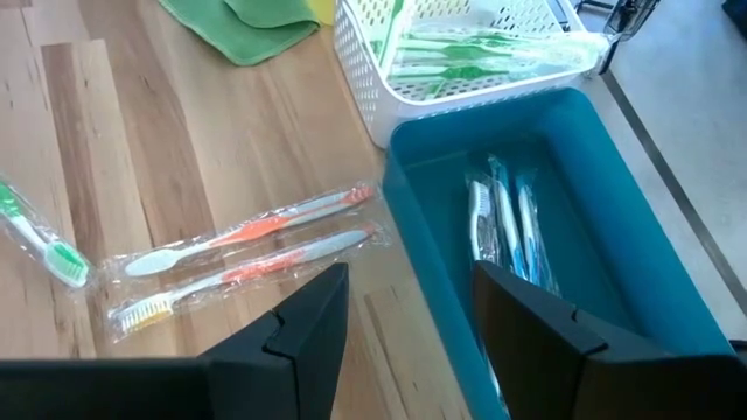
- How far are you from the green-bristled toothbrush near column 65, row 263? Measure from the fingertips.
[A] 43 cm
[B] 25 cm
[C] 8 cm
[D] 14 cm
- [B] 25 cm
- what in-plane offset gets the end effector aligned with the white basket near column 525, row 16 in the wrist cam view
[A] right by 13 cm / down by 10 cm
[B] left by 13 cm / down by 10 cm
[C] right by 13 cm / up by 10 cm
[D] left by 13 cm / up by 10 cm
- [C] right by 13 cm / up by 10 cm
- Along the approach direction, how far is the green cloth near column 252, row 28 past the fingertips?
[A] 15 cm
[B] 53 cm
[C] 28 cm
- [C] 28 cm
- For alignment with the green cloth near column 252, row 28, what lateral step should the arm take?
[A] right by 13 cm
[B] left by 13 cm
- [B] left by 13 cm
